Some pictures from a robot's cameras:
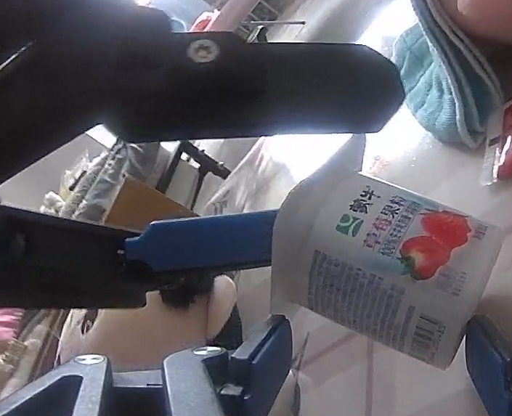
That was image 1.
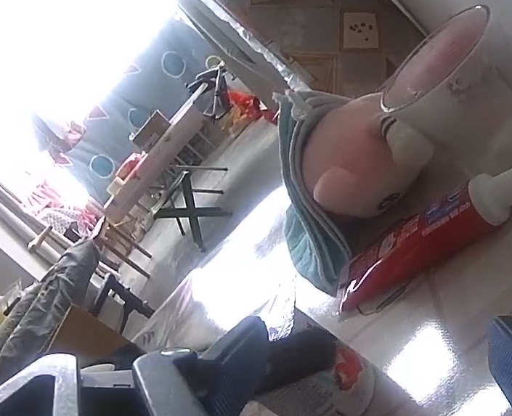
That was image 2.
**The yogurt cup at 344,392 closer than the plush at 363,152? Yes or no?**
yes

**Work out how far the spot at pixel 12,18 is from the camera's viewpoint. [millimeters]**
Looks like 3442 mm.

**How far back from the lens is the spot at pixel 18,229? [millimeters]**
The camera is 3378 mm from the spot at pixel 18,229.

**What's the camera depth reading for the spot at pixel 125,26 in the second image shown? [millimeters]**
I'd estimate 3769 mm.

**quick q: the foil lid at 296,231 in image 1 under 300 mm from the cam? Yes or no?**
yes

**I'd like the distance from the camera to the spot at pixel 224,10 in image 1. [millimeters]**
Roughly 2511 mm from the viewpoint.

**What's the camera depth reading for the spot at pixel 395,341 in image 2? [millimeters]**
The camera is 258 mm from the spot at pixel 395,341 in image 2.

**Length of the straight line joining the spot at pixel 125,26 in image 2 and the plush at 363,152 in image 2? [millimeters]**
Close to 3840 mm.

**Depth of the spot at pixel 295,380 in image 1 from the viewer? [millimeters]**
Roughly 262 mm.

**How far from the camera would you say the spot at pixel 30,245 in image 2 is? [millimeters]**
Around 3301 mm.

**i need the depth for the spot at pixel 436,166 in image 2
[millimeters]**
Maybe 340 mm.

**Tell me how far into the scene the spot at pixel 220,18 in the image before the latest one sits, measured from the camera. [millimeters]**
I'd say 2540 mm.

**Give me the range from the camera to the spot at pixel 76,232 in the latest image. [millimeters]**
I'd say 3780 mm.

